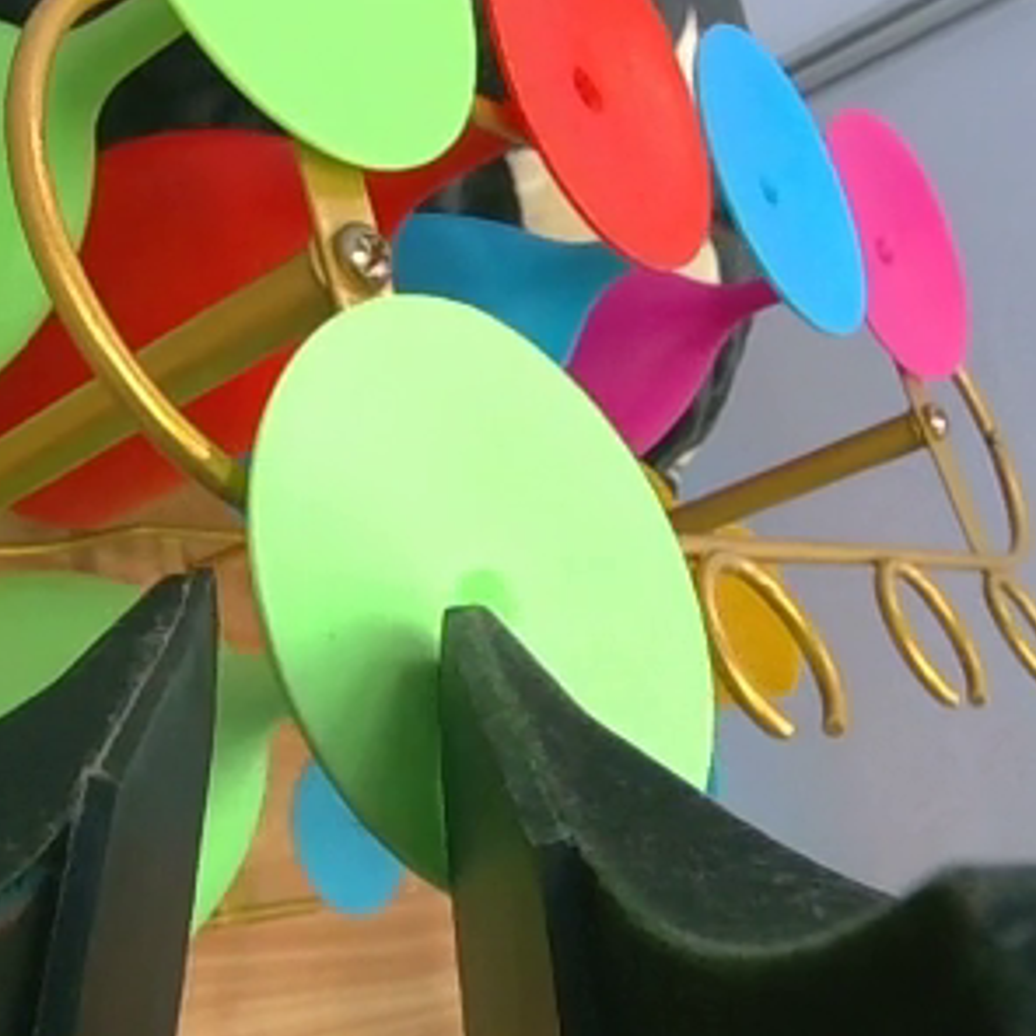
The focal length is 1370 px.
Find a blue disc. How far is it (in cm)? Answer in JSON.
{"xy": [771, 155], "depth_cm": 31.4}
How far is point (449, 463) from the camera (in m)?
0.16
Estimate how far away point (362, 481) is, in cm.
14.4
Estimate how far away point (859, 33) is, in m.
0.97
